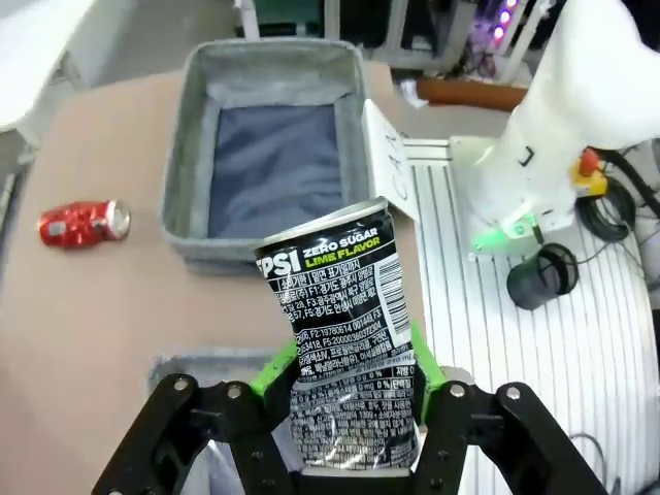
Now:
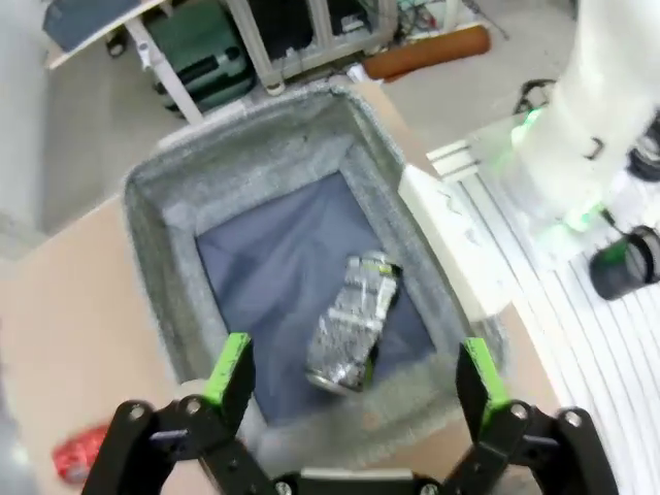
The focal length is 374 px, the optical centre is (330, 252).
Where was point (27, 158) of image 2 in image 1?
[100, 43]
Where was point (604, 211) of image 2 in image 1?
[536, 228]
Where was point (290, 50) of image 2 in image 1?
[360, 44]
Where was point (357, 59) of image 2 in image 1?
[414, 76]
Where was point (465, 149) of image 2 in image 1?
[445, 146]
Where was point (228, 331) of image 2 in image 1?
[213, 172]
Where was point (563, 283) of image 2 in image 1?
[482, 273]
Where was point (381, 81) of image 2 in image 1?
[425, 102]
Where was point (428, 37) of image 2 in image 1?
[481, 81]
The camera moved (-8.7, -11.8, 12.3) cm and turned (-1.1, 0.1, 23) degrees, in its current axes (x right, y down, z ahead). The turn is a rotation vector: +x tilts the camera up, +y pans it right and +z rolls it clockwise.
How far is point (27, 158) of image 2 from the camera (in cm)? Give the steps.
Same point in image 1: (100, 43)
Lens distortion: too large to triangulate
Depth ~ 149.0 cm
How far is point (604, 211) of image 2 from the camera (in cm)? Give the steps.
Same point in image 1: (536, 228)
Lens distortion: too large to triangulate
Depth ~ 41.6 cm
